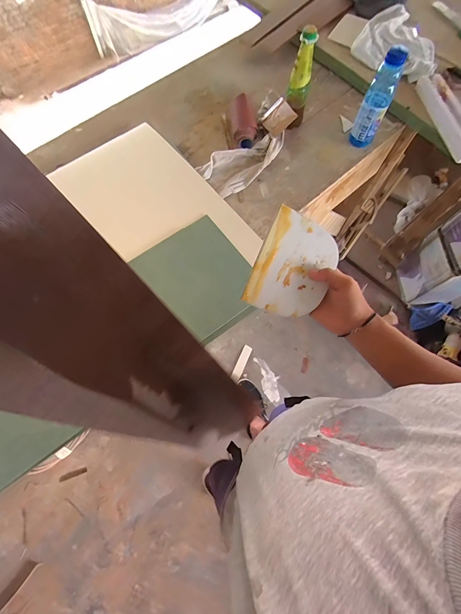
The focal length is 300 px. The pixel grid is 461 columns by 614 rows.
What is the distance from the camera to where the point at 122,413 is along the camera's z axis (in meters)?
0.568

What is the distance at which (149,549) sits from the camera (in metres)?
1.168

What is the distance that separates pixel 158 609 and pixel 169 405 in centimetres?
103.4

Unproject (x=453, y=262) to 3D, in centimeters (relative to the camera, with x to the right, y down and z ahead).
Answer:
(93.9, -18.9, 125.9)

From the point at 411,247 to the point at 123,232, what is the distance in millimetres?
1512

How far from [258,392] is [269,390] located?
0.189 feet

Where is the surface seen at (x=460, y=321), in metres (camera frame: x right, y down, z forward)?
(1.155, 0.074, 1.499)

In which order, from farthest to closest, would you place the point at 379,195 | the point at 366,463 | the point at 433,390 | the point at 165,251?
1. the point at 379,195
2. the point at 165,251
3. the point at 433,390
4. the point at 366,463

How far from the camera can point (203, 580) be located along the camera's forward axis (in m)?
1.152

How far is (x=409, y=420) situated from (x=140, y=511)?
1289mm

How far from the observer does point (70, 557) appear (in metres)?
1.157

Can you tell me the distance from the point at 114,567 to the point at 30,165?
1.448 meters

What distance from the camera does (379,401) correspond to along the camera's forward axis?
1.014 ft

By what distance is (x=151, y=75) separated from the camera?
60.31 inches

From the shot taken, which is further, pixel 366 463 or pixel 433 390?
pixel 433 390

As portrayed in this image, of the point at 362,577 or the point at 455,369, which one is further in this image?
the point at 455,369

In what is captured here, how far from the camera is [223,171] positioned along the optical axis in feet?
2.534

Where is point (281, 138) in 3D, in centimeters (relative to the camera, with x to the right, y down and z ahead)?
(13.2, -43.4, 76.8)

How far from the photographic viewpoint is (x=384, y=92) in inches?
27.34

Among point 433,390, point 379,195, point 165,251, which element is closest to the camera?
point 433,390

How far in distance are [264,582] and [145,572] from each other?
1.299m

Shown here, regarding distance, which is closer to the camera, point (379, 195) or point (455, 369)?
point (455, 369)

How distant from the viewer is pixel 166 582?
114.6cm
